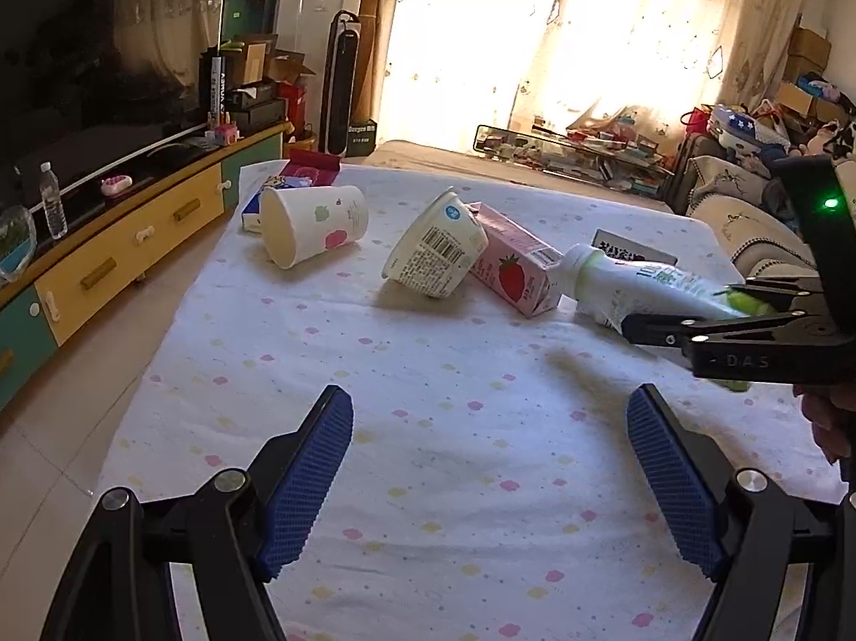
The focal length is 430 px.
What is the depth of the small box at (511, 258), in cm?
36.6
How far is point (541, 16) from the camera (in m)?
2.384
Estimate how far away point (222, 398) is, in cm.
22.3
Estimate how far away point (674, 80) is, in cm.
246.5
